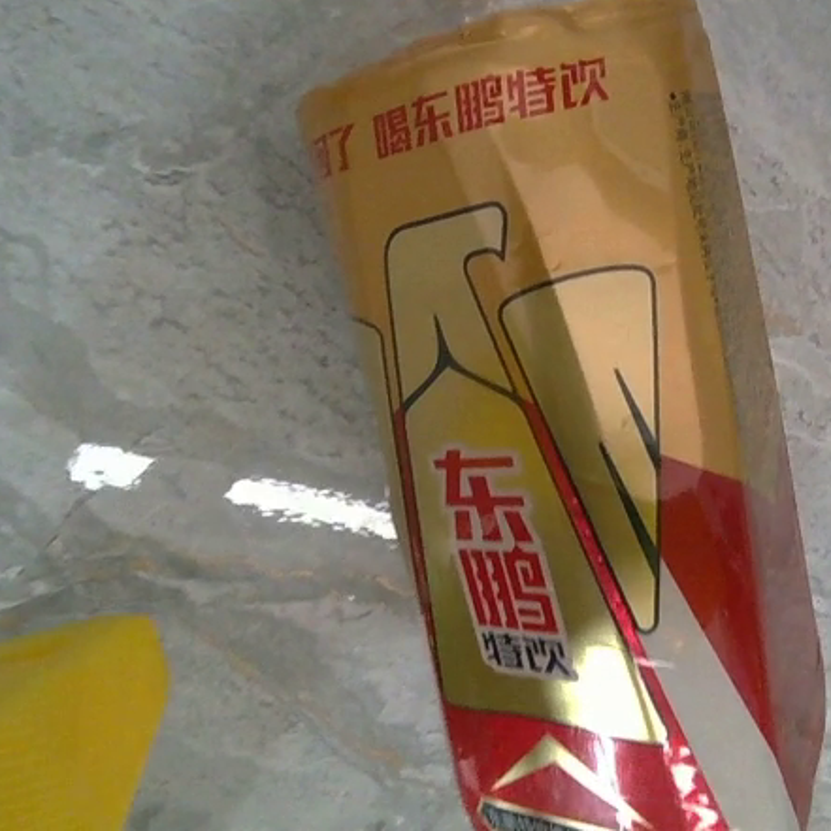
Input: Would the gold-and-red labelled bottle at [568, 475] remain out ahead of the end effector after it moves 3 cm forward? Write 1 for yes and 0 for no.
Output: 0
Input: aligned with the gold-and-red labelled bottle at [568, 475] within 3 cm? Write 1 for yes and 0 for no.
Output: 1
